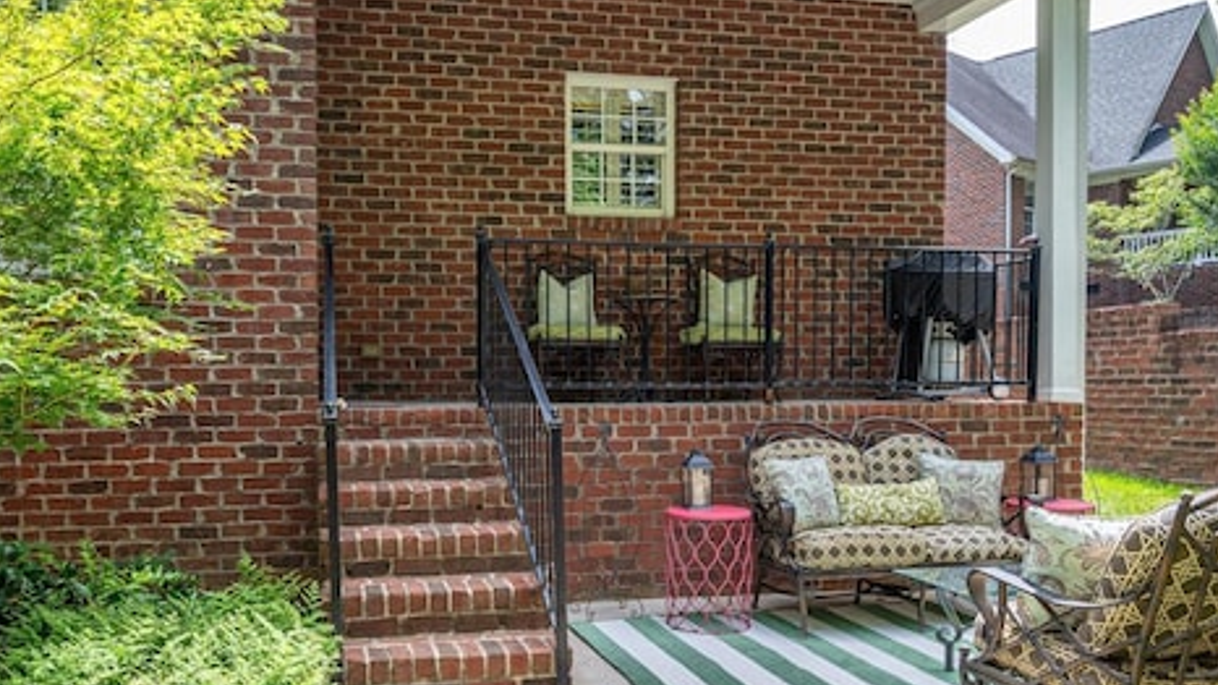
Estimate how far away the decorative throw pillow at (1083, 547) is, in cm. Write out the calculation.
Edges: (1023, 521), (1133, 521)
Actual size ≈ 32.4 cm
Size in the image = 1133 - 1023 = 110 px
Focal length ≈ 970 px
Depth = focal length · actual size / size in the image = 970 · 32.4 / 110 = 285.7 cm
